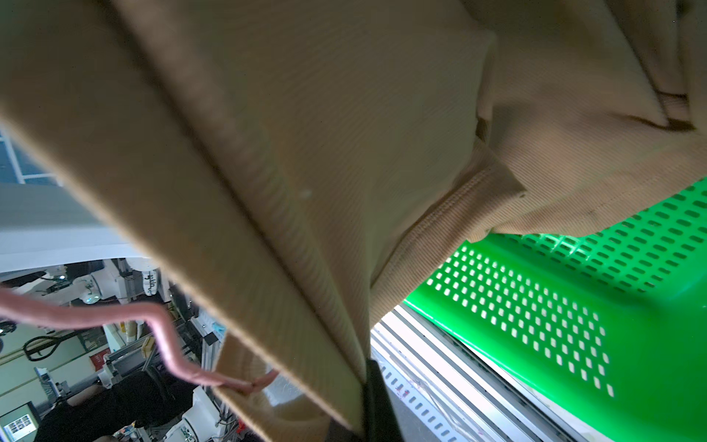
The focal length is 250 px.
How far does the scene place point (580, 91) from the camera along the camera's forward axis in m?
0.14

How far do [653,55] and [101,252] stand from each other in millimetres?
430

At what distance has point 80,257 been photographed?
0.762 feet

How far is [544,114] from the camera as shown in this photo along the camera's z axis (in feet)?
0.49

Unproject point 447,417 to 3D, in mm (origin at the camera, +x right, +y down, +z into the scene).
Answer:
(118, 230, 325)

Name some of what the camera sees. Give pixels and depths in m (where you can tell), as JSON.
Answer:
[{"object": "pink hanger", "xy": [161, 325]}, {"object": "green basket", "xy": [574, 306], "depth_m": 0.199}]

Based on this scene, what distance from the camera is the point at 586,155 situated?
5.99 inches

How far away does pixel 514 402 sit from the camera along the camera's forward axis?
0.911 ft

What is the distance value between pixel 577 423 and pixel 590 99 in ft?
0.93

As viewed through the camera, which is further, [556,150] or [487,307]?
[487,307]

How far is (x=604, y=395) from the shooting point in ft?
0.49

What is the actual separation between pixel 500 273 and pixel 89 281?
4.212 ft

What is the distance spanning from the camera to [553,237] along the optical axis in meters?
0.21

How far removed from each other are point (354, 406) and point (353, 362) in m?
0.01

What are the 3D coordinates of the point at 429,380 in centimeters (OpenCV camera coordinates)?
(9.5, 18.4, 32.6)

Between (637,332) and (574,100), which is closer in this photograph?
(574,100)

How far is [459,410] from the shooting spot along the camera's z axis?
31.2 centimetres

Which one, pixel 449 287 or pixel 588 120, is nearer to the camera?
pixel 588 120
